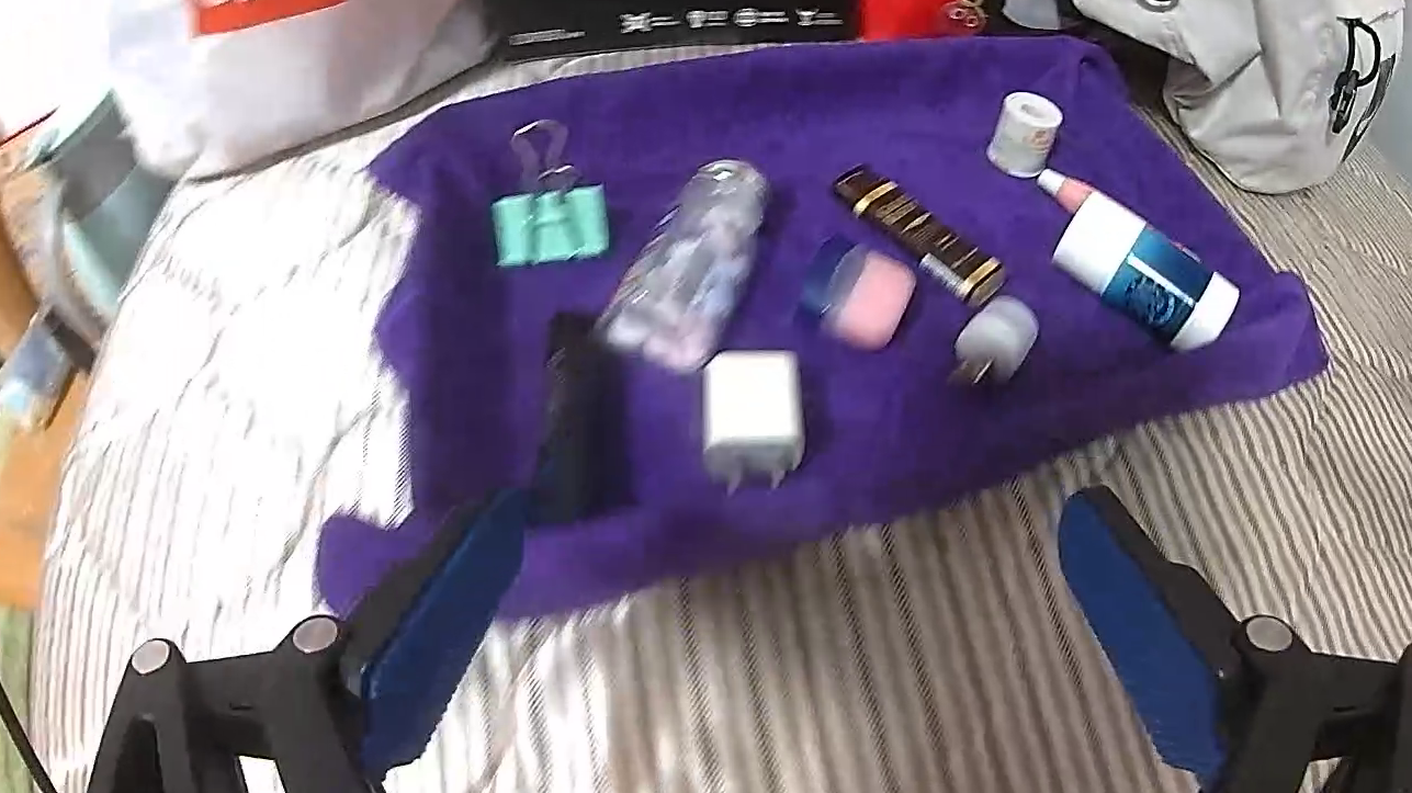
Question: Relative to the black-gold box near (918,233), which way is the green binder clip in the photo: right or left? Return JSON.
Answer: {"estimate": "left"}

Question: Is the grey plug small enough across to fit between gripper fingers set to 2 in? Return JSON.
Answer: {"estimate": true}

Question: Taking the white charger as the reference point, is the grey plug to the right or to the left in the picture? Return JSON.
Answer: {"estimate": "right"}

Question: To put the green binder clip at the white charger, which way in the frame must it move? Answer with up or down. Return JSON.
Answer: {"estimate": "down"}

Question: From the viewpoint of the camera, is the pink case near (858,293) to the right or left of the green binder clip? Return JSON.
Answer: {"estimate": "right"}

